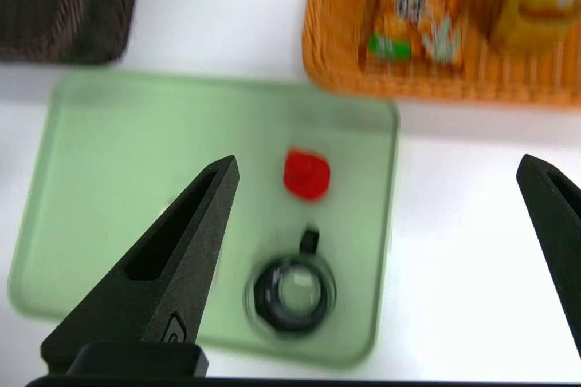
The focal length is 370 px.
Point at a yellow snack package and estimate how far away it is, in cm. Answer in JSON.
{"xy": [416, 34], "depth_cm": 32.0}
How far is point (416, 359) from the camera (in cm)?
34.0
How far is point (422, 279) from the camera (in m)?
0.351
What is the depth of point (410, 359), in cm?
34.1
